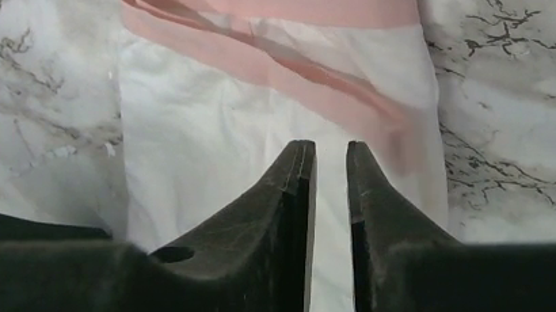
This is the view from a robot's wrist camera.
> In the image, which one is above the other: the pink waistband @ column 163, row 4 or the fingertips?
the pink waistband @ column 163, row 4
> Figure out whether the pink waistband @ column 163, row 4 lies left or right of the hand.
left
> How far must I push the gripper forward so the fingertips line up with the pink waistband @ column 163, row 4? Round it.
approx. 9 centimeters
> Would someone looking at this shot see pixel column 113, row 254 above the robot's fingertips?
no
